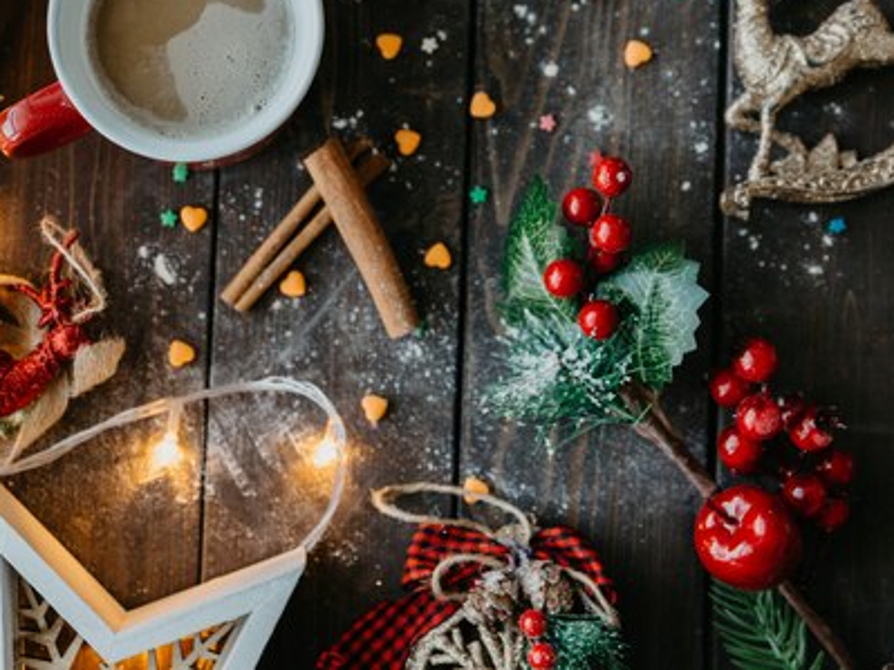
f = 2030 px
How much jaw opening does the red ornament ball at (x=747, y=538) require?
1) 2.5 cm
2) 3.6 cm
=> 2
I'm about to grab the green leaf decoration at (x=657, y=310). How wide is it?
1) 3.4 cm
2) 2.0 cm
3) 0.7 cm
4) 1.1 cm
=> 1
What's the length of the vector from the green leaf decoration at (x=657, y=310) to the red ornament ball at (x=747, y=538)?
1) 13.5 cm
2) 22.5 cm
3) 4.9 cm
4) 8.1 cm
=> 4
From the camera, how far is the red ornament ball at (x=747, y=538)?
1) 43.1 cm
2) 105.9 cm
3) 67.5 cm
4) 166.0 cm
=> 3
